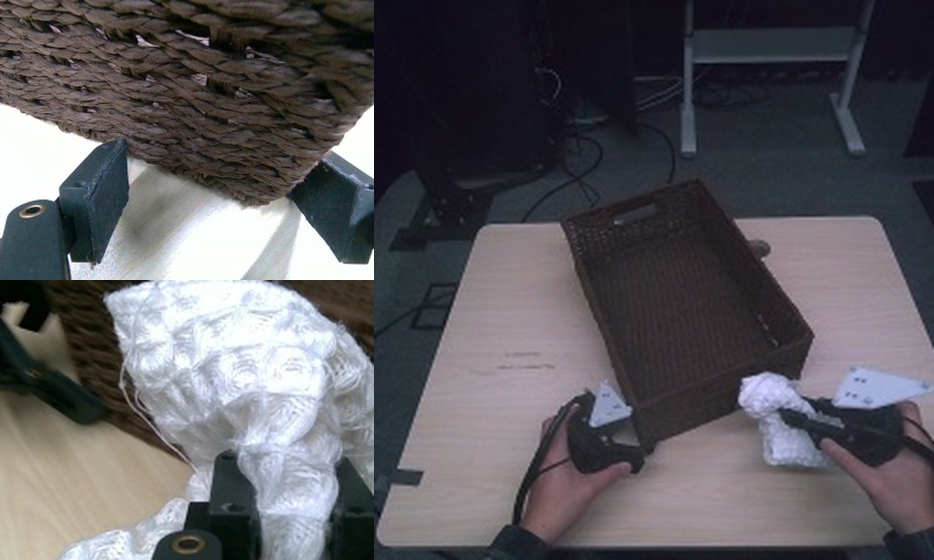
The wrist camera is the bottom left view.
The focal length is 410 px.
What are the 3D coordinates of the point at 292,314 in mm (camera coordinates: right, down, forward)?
(24, -24, 93)

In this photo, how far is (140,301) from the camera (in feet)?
0.357

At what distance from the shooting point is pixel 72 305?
22.8 centimetres

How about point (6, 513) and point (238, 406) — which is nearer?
point (238, 406)

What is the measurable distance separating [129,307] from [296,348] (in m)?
0.047

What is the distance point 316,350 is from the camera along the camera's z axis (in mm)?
88

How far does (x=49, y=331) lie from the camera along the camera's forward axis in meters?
0.370

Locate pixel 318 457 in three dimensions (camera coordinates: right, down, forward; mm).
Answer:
(27, 8, 81)

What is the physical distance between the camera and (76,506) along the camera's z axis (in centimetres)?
23.8

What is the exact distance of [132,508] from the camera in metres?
0.234

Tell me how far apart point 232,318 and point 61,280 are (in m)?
0.153

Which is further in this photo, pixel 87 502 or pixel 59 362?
pixel 59 362

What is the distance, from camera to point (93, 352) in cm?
24.3

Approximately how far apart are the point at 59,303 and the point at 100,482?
0.102 m

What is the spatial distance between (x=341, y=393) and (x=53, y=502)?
7.69 inches

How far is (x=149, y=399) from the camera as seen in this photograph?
0.348ft

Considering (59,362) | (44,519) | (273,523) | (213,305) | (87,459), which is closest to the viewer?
(273,523)

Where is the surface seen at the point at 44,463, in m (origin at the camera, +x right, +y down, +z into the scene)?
(-0.087, 0.027, 0.263)

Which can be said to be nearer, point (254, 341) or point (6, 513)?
point (254, 341)

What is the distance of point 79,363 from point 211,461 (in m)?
0.172

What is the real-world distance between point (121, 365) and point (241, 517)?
17.4 centimetres

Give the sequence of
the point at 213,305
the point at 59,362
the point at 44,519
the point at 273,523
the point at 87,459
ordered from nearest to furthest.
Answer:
the point at 273,523 → the point at 213,305 → the point at 44,519 → the point at 87,459 → the point at 59,362

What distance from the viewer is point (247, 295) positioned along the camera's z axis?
0.098 m
